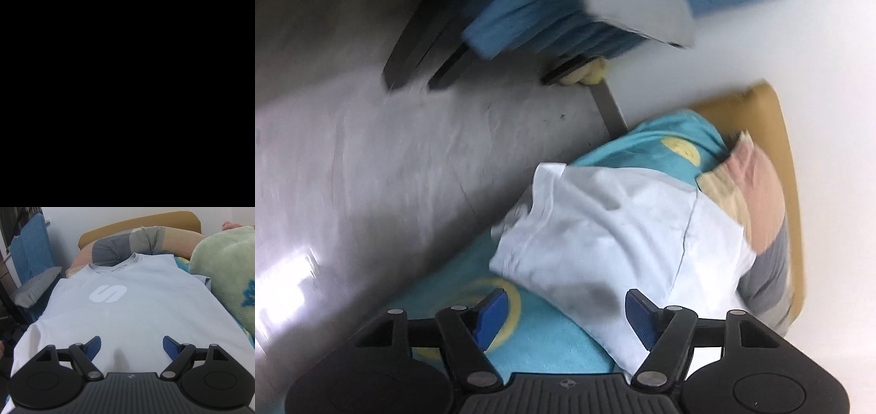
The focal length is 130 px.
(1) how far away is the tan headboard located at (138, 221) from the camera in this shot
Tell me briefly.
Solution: 66.7 cm, roughly.
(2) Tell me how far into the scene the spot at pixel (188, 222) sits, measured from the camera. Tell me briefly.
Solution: 60.4 cm from the camera.
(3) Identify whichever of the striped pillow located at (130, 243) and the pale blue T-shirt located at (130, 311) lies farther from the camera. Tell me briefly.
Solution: Probably the striped pillow.
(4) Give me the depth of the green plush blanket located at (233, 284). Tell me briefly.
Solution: Approximately 16.9 cm.
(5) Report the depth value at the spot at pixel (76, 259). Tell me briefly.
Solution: Around 52.3 cm.
